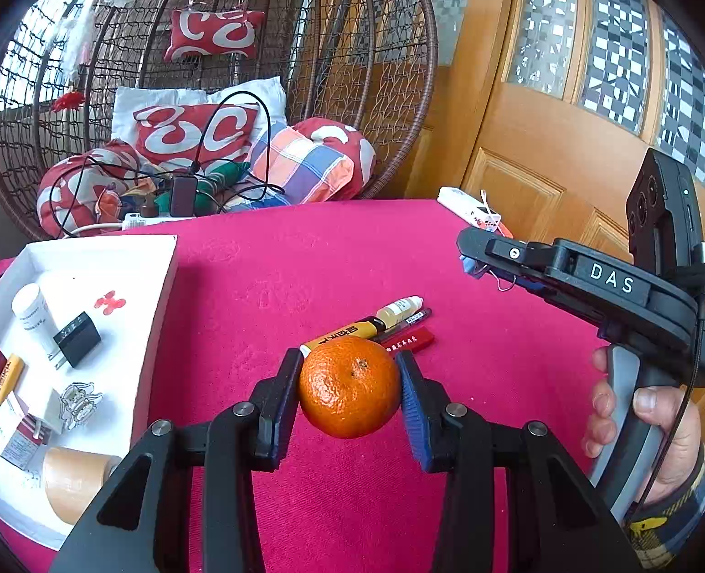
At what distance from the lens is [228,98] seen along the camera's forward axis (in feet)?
2.232

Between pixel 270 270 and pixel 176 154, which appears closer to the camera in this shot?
pixel 270 270

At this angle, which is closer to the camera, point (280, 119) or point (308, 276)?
point (308, 276)

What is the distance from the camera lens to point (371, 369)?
96 mm

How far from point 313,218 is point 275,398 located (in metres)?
0.371

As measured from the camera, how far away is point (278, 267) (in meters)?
0.314

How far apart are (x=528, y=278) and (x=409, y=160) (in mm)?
701

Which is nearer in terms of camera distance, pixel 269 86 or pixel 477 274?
pixel 477 274

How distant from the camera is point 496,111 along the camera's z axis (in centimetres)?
51.0

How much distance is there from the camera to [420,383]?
0.092 metres

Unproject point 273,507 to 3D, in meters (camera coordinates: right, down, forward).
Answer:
(-0.048, 0.135, 0.128)

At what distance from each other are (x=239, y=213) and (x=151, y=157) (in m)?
0.418

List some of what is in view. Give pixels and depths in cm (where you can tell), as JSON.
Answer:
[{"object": "white pot", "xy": [33, 311]}, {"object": "white tray", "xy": [162, 307]}, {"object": "tape roll", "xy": [74, 482]}, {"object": "black adapter", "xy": [78, 338]}, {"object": "orange tangerine", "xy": [349, 393], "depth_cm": 8.9}]

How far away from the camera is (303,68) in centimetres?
70.4

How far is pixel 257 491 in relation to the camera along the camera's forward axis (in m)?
0.134

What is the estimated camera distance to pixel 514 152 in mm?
508

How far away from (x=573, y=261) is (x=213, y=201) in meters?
0.523

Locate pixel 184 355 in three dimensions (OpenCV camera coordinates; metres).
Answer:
(-0.138, 0.056, 0.196)
